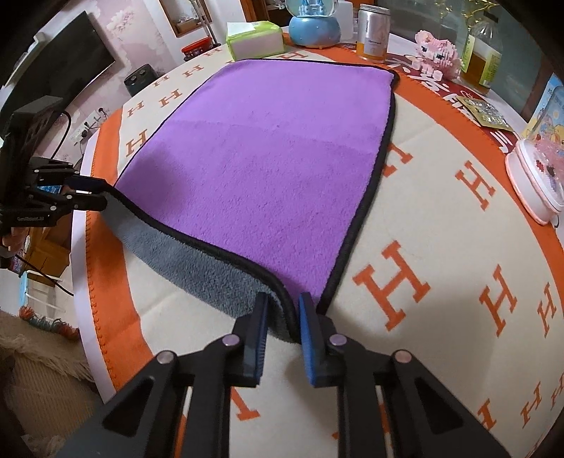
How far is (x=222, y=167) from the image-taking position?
186 millimetres

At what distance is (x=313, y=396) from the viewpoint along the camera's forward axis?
0.115 metres

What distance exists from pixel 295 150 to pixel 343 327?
0.486 ft

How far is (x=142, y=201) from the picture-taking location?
0.193m

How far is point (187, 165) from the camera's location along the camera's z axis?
19.8cm

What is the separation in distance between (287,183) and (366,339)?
130 mm

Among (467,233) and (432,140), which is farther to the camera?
(432,140)

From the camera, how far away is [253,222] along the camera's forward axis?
161 mm

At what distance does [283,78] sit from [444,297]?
1.010 ft

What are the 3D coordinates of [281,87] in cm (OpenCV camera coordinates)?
(-0.2, -19.6, 22.3)

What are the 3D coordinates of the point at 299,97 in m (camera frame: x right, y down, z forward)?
(0.019, -0.168, 0.209)

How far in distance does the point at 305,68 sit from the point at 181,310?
0.338 metres

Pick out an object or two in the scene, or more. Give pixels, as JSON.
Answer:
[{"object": "blue snow globe", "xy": [312, 21]}, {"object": "can", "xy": [373, 33]}, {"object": "pink toy", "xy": [435, 50]}]

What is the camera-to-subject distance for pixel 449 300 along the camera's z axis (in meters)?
0.119

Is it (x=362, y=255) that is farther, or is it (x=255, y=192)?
(x=255, y=192)

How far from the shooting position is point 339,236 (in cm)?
14.6

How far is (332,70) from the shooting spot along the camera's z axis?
0.741 feet

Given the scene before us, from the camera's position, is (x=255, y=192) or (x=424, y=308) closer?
(x=424, y=308)
